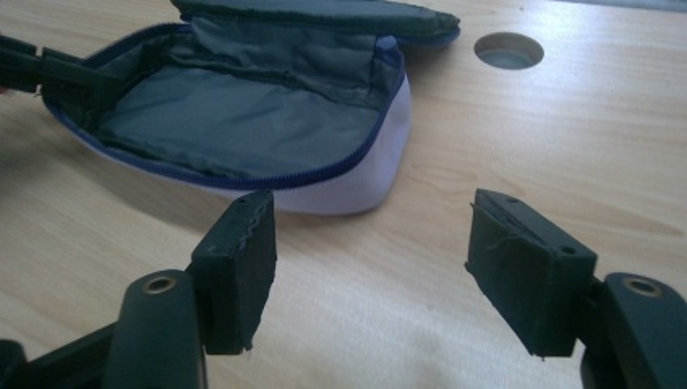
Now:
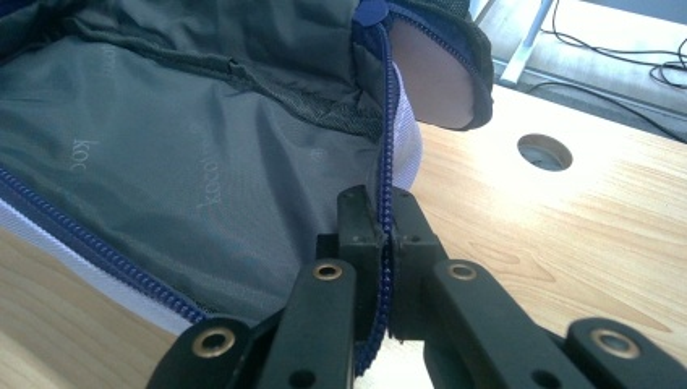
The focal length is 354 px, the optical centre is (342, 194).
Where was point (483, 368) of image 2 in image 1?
on the gripper
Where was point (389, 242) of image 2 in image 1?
on the gripper
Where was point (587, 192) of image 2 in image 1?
[563, 86]
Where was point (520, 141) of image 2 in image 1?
[479, 46]
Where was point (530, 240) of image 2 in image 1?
[491, 151]
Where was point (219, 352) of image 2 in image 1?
on the gripper
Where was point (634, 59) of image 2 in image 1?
out of view
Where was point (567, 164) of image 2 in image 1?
[538, 60]
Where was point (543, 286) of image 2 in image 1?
hidden
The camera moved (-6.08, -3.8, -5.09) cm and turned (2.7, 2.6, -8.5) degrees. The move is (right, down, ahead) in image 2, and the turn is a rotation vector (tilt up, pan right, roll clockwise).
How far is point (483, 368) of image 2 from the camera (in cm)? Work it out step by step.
Match in image 1: it moves with the camera, so can't triangulate
Depth by eye ≈ 5.1 cm
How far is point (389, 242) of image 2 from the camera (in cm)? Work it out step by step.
Match in image 1: it moves with the camera, so can't triangulate
Depth by eye ≈ 8.1 cm
